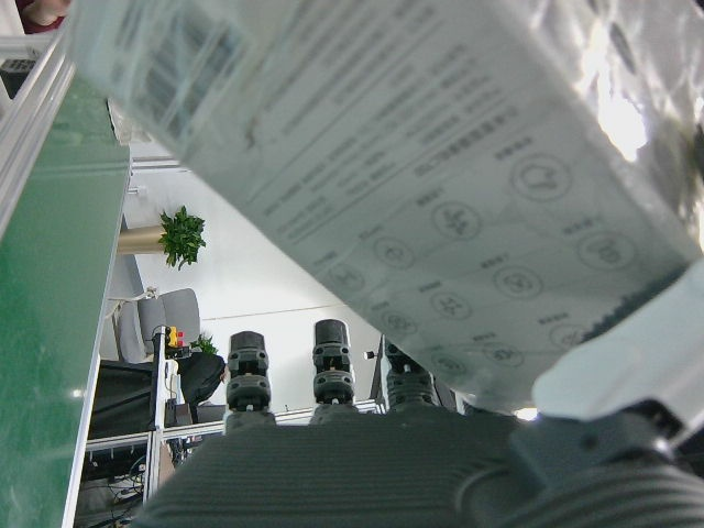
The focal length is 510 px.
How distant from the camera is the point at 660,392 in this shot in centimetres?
7.8

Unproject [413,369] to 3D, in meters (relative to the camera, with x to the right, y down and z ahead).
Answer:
(0.021, 0.036, 0.182)

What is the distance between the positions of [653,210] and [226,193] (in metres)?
0.097

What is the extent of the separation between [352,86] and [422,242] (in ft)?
0.126

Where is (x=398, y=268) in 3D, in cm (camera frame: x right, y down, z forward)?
(1.1, 0.0, 12.5)

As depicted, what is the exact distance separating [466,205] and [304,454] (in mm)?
59

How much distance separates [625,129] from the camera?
0.092 meters

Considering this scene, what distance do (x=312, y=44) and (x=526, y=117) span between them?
0.040 metres

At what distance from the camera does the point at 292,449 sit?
10.0 cm

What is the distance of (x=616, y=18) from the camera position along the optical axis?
0.100m

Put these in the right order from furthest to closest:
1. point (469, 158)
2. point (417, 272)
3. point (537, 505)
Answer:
point (417, 272) → point (469, 158) → point (537, 505)

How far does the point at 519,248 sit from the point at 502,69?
3.8 cm

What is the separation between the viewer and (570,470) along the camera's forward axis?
0.077 metres

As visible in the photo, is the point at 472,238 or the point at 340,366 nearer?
the point at 472,238

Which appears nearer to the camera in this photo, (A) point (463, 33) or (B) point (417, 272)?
(A) point (463, 33)

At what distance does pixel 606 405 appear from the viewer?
0.079 m

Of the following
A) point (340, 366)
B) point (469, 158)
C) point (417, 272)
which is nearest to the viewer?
point (469, 158)

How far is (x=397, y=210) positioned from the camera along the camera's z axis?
112 millimetres

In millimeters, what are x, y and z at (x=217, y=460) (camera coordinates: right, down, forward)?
(-26, 37, 99)

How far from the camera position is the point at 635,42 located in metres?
0.102

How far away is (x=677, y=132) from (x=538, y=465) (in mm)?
76

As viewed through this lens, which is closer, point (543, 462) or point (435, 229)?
point (543, 462)

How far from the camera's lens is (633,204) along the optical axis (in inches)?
3.62
